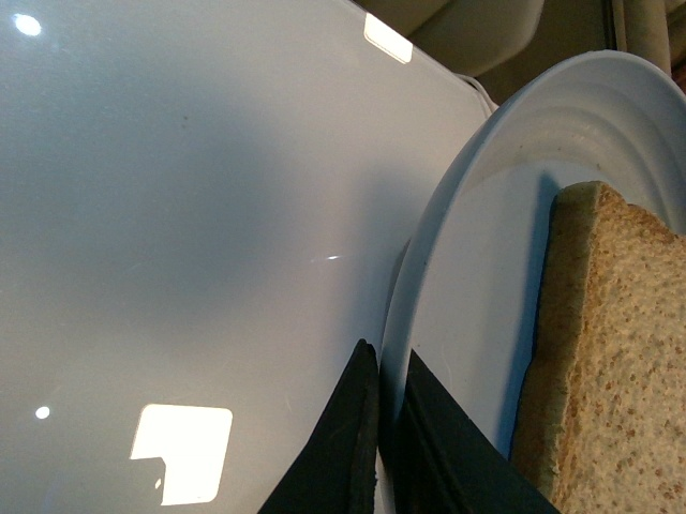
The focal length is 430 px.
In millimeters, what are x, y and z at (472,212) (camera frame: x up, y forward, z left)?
(14, 122, -37)

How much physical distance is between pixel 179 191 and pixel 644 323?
327mm

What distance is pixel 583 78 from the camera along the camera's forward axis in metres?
0.127

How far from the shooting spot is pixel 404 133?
52.3 cm

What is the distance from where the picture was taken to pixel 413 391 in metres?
0.080

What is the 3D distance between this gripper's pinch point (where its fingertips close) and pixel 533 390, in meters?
0.059

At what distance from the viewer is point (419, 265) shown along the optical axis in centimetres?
8.6

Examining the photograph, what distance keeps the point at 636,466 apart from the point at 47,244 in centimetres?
34.1

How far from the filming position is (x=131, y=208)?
1.078ft

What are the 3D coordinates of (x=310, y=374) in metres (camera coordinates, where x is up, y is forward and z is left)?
(-0.104, 0.400, 0.030)

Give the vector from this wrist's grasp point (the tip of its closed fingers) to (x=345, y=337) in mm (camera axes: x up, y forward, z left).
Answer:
(-54, 327, 6)

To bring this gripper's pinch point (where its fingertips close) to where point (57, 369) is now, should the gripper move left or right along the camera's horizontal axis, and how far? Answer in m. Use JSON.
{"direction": "left", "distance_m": 0.201}

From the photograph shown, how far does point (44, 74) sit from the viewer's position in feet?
0.999

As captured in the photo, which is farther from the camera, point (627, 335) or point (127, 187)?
point (127, 187)

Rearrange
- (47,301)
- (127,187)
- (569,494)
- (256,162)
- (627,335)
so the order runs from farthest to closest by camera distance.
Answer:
1. (256,162)
2. (127,187)
3. (47,301)
4. (627,335)
5. (569,494)

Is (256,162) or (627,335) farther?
(256,162)

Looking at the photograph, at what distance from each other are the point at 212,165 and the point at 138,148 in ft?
0.198

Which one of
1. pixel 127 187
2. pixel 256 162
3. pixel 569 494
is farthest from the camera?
pixel 256 162

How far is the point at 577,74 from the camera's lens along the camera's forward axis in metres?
0.122

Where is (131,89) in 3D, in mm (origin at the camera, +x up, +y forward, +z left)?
(140, 341, 170)

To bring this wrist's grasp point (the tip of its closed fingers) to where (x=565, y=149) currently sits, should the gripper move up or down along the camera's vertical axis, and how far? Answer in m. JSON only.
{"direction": "up", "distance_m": 0.061}

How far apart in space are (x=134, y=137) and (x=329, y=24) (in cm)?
26.6

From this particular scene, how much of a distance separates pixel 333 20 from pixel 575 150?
417 millimetres

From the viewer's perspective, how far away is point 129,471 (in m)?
0.302

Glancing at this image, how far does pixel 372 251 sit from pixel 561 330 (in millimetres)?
339

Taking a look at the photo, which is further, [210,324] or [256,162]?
[256,162]

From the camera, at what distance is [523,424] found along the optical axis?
12.7 centimetres
